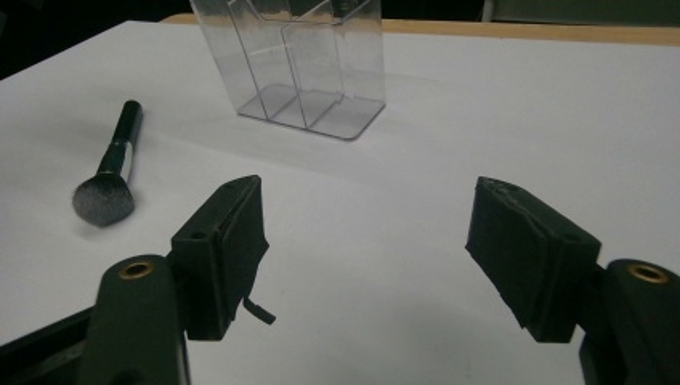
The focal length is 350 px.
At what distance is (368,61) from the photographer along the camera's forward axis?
0.24m

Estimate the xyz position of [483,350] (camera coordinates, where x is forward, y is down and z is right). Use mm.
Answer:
(146, 67, 61)

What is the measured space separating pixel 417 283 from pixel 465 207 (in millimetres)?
58

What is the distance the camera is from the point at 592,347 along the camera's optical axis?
0.07 m

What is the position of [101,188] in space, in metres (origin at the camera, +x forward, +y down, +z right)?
(0.227, -0.002, -0.156)

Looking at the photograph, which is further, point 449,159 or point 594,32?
point 594,32

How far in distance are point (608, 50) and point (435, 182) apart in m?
0.23

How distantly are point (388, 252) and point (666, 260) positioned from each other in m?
0.13

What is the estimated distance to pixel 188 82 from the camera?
1.252 feet

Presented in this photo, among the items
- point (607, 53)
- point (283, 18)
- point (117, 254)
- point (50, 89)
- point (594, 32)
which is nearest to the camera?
point (117, 254)

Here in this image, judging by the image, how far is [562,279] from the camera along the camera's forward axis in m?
0.07

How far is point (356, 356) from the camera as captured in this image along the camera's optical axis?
0.497 ft

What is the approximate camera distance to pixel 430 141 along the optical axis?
248 mm

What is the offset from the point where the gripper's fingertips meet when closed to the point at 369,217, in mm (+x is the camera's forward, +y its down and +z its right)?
(94, 8, 9)

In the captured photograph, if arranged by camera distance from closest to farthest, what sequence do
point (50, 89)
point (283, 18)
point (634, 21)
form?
1. point (283, 18)
2. point (50, 89)
3. point (634, 21)

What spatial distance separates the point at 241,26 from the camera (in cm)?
23.7

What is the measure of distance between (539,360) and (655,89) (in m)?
0.24

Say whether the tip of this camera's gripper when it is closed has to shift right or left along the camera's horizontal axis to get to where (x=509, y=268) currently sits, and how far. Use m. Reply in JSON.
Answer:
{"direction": "right", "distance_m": 0.032}

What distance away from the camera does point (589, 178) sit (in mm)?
202

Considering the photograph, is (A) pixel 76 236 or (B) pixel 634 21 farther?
(B) pixel 634 21

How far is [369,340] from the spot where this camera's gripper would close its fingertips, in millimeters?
74

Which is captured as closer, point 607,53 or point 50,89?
point 607,53

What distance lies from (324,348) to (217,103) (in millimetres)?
262

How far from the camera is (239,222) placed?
0.08 meters

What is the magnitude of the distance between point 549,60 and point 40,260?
0.42m

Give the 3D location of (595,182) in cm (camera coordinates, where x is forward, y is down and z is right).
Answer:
(20.0, -0.6, 14.9)

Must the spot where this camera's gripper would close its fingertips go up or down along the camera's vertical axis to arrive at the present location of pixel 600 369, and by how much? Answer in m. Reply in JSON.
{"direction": "down", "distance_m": 0.026}
